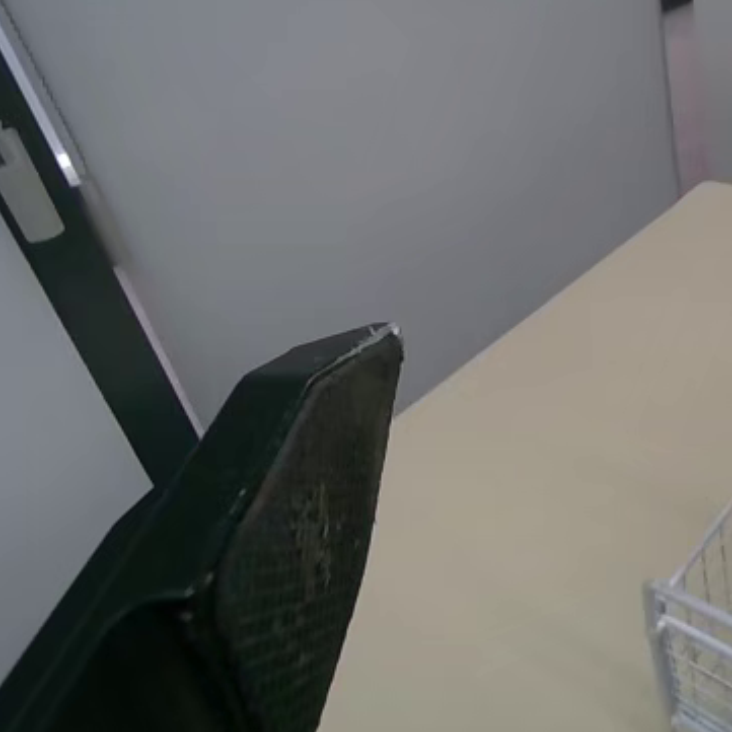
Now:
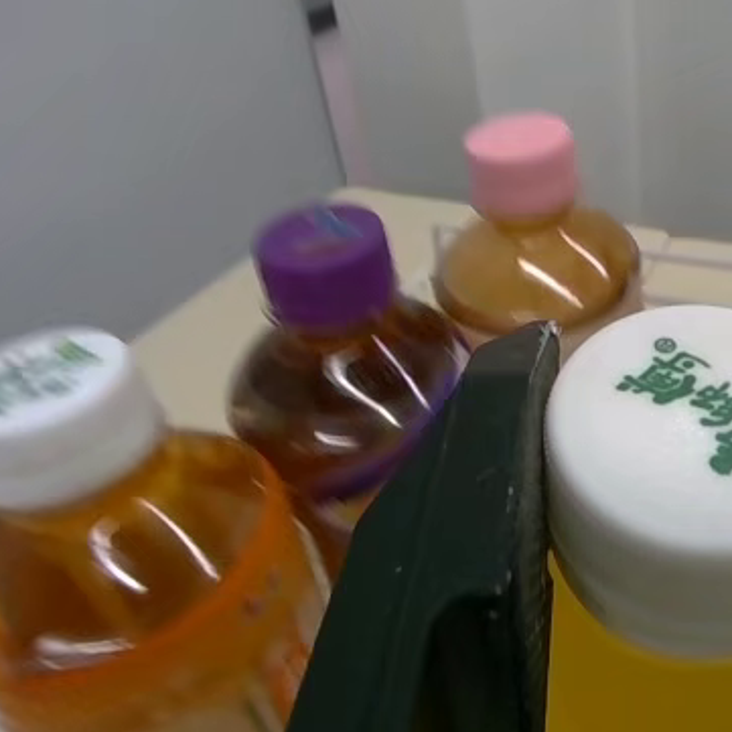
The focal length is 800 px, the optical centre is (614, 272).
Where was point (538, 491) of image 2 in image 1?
on the gripper
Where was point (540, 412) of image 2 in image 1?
on the gripper
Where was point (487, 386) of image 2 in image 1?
on the gripper
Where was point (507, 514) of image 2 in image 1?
on the gripper
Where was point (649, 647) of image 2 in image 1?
out of view
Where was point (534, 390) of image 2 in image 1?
on the gripper
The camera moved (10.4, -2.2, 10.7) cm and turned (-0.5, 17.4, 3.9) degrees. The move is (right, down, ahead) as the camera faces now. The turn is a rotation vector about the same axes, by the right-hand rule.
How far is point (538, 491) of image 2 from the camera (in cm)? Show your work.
Match in image 1: it moves with the camera, so can't triangulate
Depth by eye ≈ 7.4 cm
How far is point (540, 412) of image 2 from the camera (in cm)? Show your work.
Match in image 1: it moves with the camera, so can't triangulate
Depth by eye ≈ 8.0 cm
